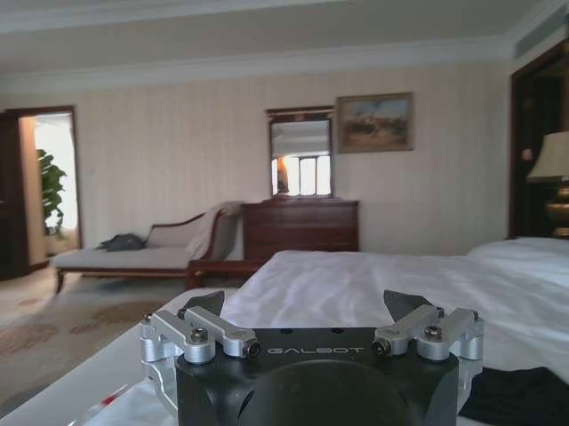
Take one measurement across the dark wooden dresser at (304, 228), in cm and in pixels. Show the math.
True size ≈ 111.5 cm
Endpoints: (244, 230), (358, 227)
Apparent size = √((358 - 244)² + (230 - 227)²) = 114 px
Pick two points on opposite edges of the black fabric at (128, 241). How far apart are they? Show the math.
True size ≈ 47.9 cm
Endpoints: (100, 243), (144, 241)
Apparent size = √((144 - 100)² + (243 - 241)²) = 44 px
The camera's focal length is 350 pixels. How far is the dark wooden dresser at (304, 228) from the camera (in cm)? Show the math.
Depth = focal length · true size / apparent size = 350 · 111.5 / 114 = 342.3 cm
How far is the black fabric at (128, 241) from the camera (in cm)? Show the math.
Depth = focal length · true size / apparent size = 350 · 47.9 / 44 = 381.0 cm
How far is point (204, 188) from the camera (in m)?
4.003
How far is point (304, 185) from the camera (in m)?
3.833
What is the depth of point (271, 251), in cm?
347.2
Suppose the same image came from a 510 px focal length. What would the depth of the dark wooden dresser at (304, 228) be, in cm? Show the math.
Depth = focal length · true size / apparent size = 510 · 111.5 / 114 = 498.8 cm
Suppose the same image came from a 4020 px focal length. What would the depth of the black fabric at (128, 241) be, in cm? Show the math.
Depth = focal length · true size / apparent size = 4020 · 47.9 / 44 = 4376.3 cm
